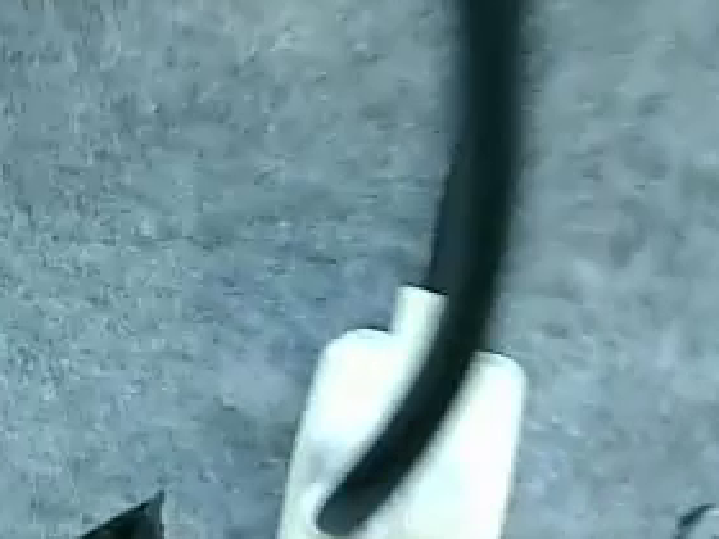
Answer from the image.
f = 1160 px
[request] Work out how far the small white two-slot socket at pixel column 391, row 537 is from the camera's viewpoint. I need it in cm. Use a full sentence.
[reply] The small white two-slot socket at pixel column 391, row 537 appears at a camera distance of 17 cm.
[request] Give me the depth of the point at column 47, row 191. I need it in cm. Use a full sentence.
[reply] Judging by eye, the point at column 47, row 191 is 20 cm from the camera.
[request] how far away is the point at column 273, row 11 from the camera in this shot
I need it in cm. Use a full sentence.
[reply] Along the camera's viewing axis, the point at column 273, row 11 is 19 cm out.
